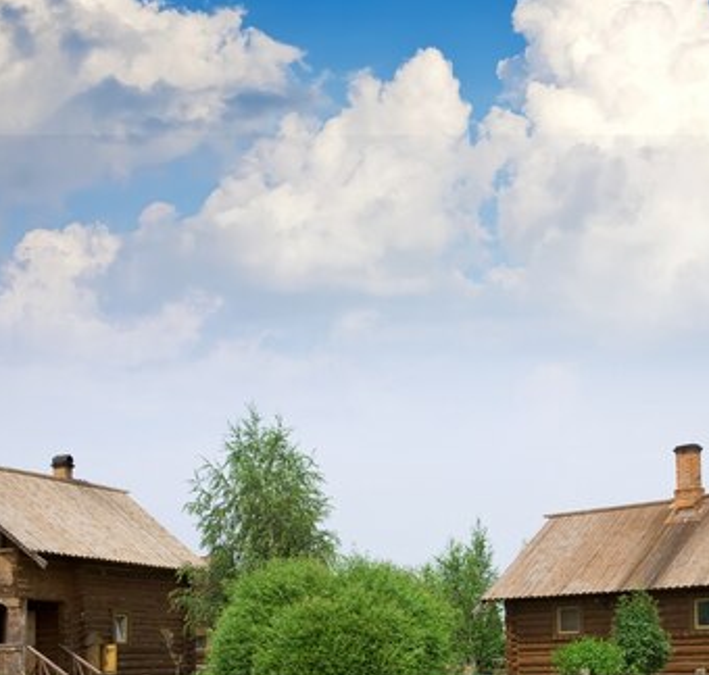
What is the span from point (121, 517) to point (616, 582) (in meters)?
16.0

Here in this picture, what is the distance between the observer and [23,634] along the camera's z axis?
36.2m

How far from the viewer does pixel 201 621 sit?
42.4 meters

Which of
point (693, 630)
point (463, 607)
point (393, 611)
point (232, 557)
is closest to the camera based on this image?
point (393, 611)

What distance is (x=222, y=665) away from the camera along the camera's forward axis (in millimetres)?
31783

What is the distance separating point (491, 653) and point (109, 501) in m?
16.3

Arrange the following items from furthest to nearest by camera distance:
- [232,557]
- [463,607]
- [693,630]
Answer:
[463,607] → [232,557] → [693,630]

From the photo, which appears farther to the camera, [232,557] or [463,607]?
[463,607]

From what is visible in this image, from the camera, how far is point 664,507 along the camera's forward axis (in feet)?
132

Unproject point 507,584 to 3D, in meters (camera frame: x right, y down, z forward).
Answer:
(4.66, 7.53, 40.29)

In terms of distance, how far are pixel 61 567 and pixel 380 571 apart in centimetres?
1160

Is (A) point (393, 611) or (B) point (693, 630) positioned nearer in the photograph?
(A) point (393, 611)

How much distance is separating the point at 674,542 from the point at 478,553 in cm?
1848

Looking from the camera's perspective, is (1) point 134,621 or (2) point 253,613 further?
(1) point 134,621

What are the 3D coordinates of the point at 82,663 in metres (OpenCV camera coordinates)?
(-7.68, 9.24, 37.87)

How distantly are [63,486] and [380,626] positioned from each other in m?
16.7

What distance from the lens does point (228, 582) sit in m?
40.1

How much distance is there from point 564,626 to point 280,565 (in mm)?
10495

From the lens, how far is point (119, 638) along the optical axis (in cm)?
4045

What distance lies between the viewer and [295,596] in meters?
31.9

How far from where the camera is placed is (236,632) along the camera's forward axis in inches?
1247

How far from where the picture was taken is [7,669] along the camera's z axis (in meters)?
35.9

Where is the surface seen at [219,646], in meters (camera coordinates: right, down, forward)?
(-3.20, 7.39, 31.79)
